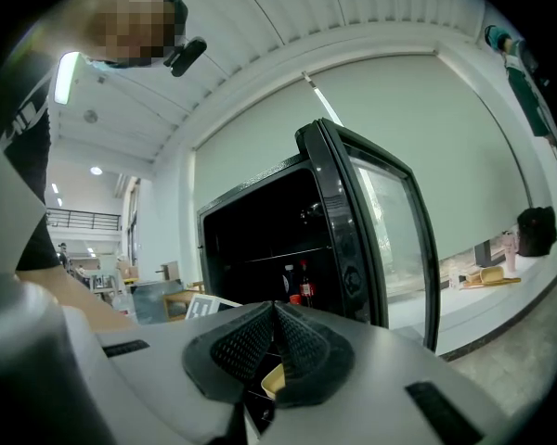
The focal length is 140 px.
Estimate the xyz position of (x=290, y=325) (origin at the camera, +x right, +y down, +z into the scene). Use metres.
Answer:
(0.008, 0.069, 0.080)

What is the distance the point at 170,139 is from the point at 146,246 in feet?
6.165

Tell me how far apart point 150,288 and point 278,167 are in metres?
1.476

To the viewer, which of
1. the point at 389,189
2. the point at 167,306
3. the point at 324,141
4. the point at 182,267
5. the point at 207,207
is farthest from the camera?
the point at 182,267

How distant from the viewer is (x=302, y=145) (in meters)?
0.217

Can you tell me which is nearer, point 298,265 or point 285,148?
point 298,265

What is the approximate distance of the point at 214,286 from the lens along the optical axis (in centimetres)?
33.6

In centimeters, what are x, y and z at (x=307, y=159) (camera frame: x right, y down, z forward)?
(5.1, -11.0, 23.2)

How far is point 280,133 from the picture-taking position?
3.755 ft

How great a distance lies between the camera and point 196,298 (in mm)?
187

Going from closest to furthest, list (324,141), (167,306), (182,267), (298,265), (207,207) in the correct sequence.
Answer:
(324,141) → (207,207) → (298,265) → (167,306) → (182,267)

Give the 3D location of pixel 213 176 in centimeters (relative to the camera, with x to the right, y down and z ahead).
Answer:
(-72.2, -52.2, 145.2)

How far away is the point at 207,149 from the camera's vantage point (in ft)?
5.318

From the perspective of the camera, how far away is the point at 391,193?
0.270 meters

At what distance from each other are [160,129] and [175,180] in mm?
997

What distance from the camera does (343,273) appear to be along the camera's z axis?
0.149 m

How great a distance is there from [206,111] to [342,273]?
7.234ft

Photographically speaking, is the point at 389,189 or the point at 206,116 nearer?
the point at 389,189

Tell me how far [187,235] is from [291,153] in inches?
54.26

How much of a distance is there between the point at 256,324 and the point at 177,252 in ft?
5.518

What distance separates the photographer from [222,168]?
1.407 metres

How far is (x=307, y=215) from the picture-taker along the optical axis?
0.273m

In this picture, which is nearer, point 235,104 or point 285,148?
point 285,148
